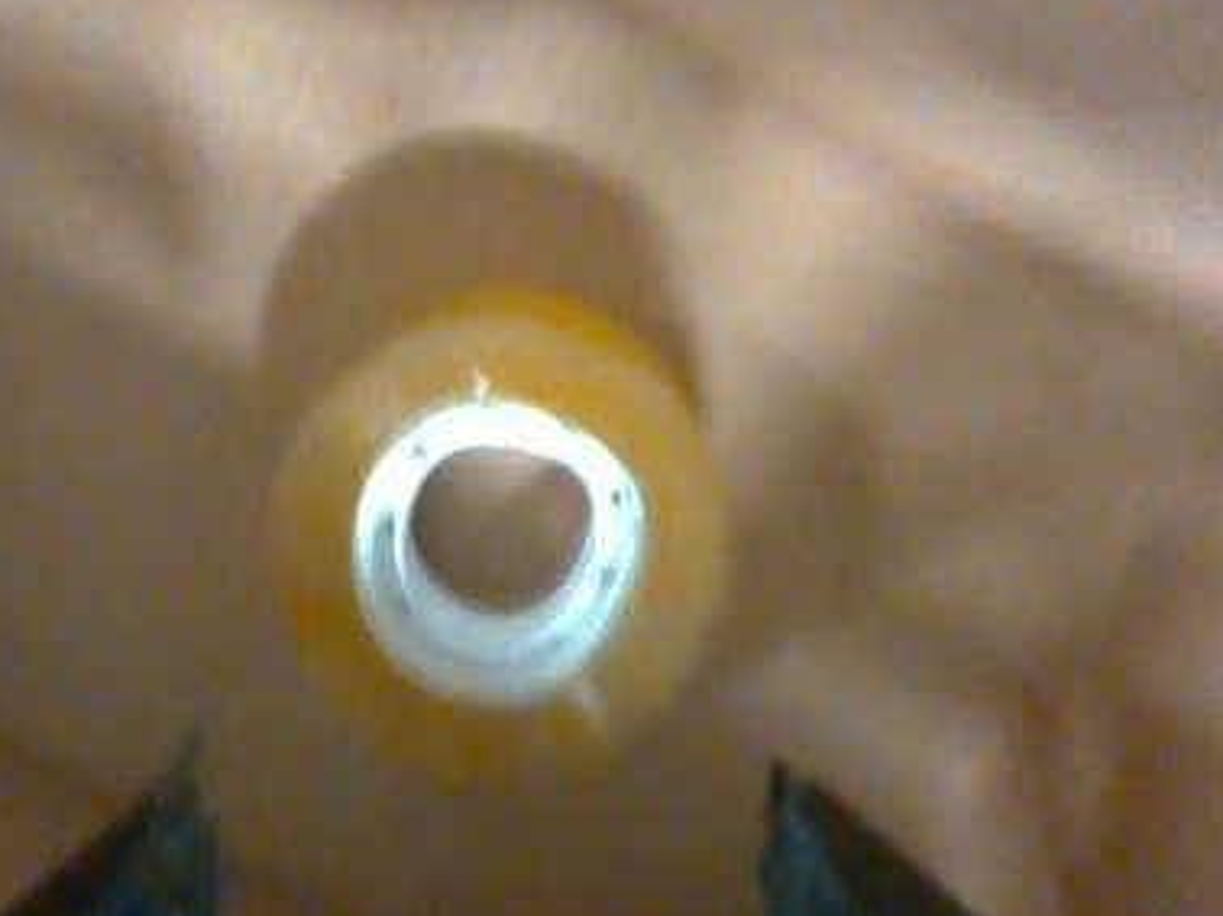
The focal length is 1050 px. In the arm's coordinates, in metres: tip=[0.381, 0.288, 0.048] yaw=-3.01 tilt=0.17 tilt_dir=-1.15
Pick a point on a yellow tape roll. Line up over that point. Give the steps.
Yellow tape roll: at (493, 687)
Spot straight below the gripper: (513, 602)
Gap right in the picture ≈ -0.002 m
Gap up in the picture ≈ -0.011 m
Picture right, in the arm's axes = (cos(yaw), sin(yaw)) = (cos(-3.01), sin(-3.01)) = (-0.991, -0.131)
Picture up, in the arm's axes = (-sin(yaw), cos(yaw)) = (0.131, -0.991)
Move = gap right * picture right + gap up * picture up = -0.002 * (-0.991, -0.131) + (-0.011) * (0.131, -0.991) = (0.001, 0.011) m
Goal = tip + move = (0.381, 0.288) + (0.001, 0.011) = (0.382, 0.299) m
Length of the move = sqrt(0.001^2 + 0.011^2) = 0.011 m
Lined up to begin with (within 0.02 m)? 0.011 < 0.02, so yes
